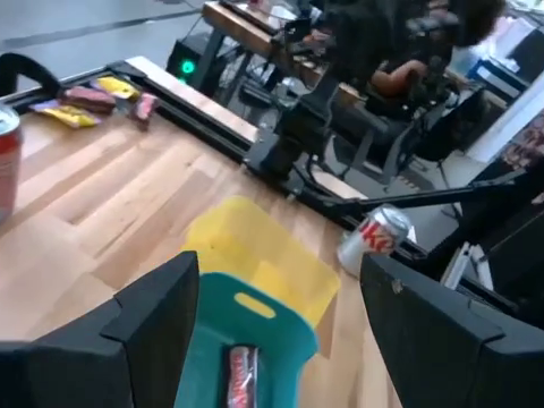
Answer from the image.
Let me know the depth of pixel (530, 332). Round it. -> Estimated at 0.07 m.
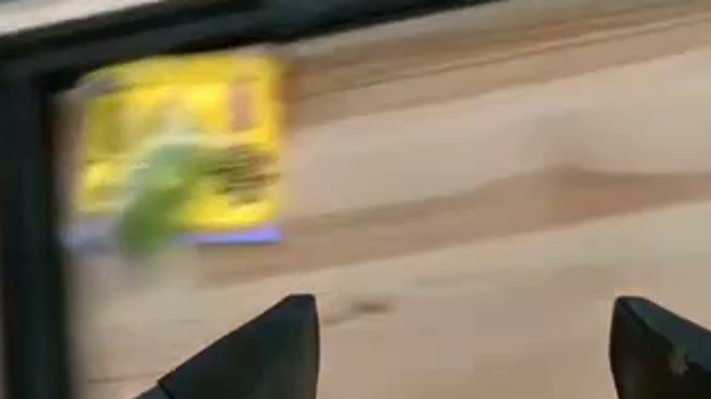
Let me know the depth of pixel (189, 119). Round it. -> Estimated at 0.28 m.
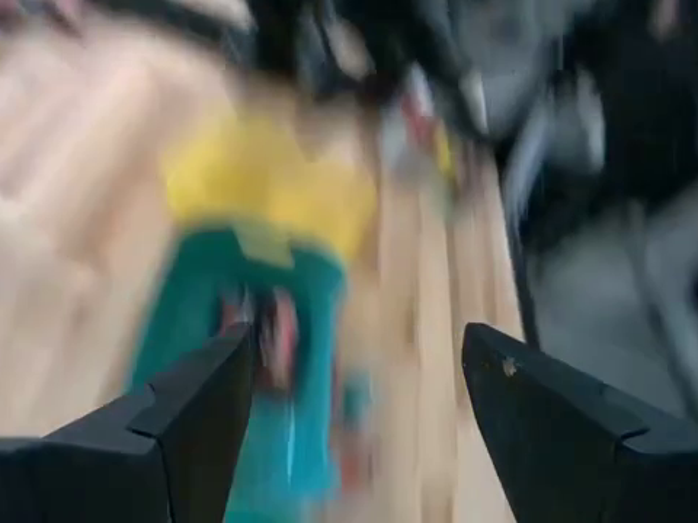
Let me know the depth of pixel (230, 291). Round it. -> Estimated at 0.42 m.
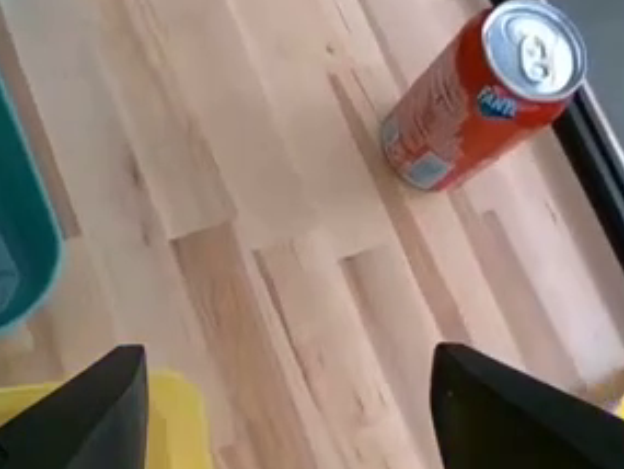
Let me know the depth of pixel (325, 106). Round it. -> Estimated at 0.46 m.
